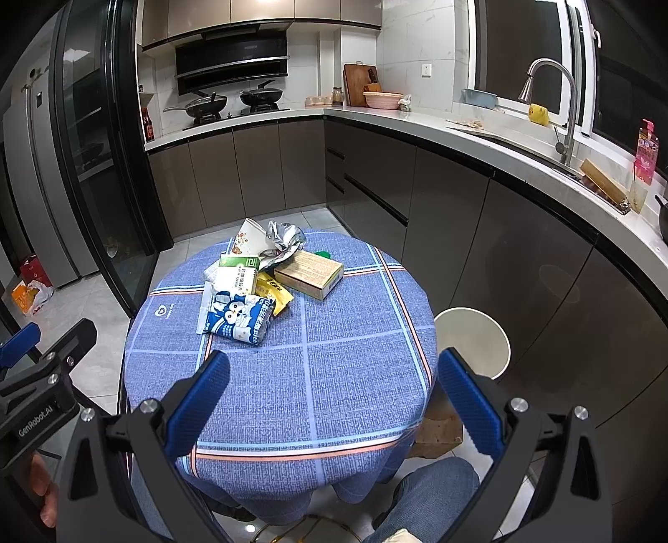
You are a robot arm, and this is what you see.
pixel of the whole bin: (474,338)
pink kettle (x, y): pink kettle not visible
